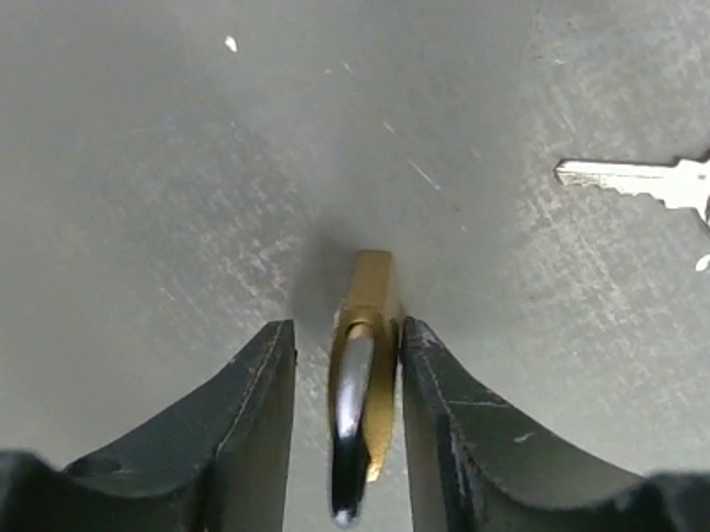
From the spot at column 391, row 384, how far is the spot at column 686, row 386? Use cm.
~7.1cm
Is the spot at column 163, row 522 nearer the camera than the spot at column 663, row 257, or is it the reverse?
the spot at column 163, row 522
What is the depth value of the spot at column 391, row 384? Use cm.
~12.7cm
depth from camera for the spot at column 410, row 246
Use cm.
~14.9cm
